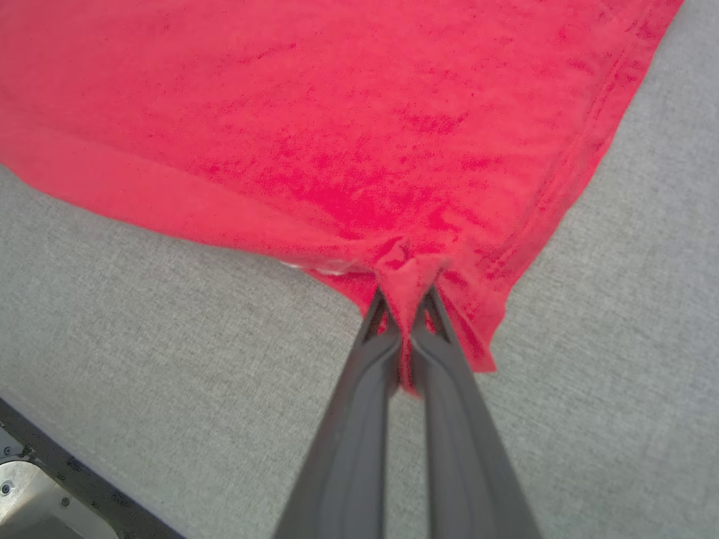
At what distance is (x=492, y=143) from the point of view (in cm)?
17.3

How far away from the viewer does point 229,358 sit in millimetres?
168

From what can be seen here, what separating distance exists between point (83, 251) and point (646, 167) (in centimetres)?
27.9

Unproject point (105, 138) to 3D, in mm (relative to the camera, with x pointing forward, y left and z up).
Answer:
(197, 128, 67)

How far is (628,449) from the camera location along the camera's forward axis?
14.1cm

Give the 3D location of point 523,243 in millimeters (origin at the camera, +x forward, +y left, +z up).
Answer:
(160, -74, 12)

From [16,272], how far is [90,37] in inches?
5.23

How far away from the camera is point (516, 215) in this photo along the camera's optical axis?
0.527 ft

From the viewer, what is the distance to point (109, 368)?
0.18 m

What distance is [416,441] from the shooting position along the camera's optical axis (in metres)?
0.15

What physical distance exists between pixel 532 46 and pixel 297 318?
186mm

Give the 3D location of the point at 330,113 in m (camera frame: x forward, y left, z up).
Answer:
(0.185, 0.014, 0.078)

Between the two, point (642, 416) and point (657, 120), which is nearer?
point (642, 416)

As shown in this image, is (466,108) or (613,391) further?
(466,108)

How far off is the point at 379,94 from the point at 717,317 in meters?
0.19

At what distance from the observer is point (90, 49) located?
209mm

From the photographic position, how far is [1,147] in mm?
201

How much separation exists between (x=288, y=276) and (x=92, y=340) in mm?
96

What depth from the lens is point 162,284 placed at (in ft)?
0.58

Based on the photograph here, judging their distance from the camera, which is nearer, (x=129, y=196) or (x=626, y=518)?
(x=626, y=518)

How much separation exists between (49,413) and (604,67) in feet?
1.05
